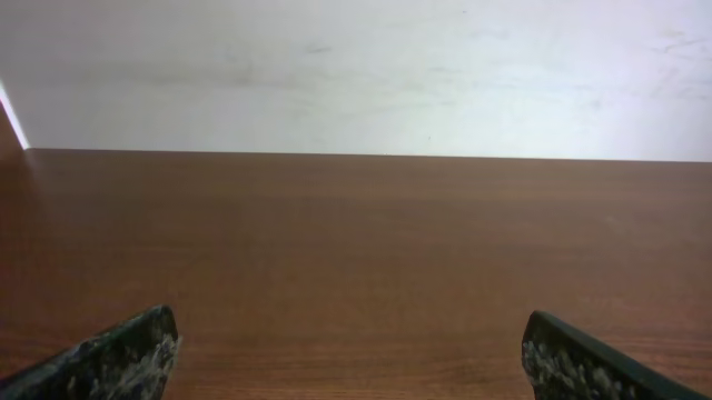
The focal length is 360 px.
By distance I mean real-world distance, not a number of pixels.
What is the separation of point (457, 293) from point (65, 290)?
37.3 cm

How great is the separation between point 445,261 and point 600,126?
43.2 centimetres

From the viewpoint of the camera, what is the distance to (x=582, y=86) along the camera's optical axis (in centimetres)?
57.5

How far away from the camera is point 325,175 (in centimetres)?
56.0

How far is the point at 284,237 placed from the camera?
0.419 metres

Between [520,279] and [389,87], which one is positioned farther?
[389,87]

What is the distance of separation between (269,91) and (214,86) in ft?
0.293

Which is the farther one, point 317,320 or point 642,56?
point 642,56

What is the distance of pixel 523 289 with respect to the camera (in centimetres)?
35.3

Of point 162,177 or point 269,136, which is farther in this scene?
point 269,136

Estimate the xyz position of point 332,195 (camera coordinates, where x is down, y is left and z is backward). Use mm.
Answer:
(-8, 35, -508)

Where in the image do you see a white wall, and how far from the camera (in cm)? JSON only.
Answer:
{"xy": [356, 67], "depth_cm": 56.3}

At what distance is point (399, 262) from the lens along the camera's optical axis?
0.384 m

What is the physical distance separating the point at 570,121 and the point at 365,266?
46.4cm

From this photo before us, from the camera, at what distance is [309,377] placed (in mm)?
268

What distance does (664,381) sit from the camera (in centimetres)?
6.1

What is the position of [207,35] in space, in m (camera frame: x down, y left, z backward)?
(-0.250, 0.225, -0.541)

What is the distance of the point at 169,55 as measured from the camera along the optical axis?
0.555 m
